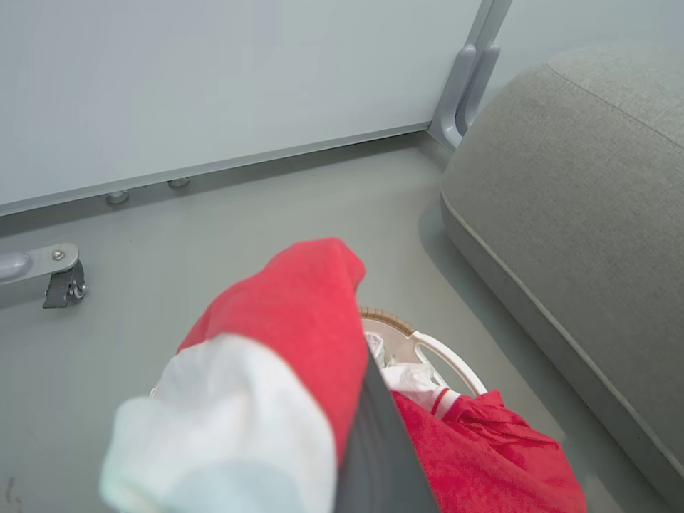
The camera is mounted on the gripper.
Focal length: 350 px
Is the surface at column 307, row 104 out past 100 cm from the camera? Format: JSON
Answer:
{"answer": false}
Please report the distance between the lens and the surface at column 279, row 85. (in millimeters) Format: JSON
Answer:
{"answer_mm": 518}
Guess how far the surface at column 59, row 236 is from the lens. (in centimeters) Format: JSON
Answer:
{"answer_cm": 50.3}
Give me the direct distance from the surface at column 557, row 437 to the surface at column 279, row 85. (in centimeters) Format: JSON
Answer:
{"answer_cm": 62.5}
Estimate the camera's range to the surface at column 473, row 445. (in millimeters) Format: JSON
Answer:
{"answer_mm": 287}
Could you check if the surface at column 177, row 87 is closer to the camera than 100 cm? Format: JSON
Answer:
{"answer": true}
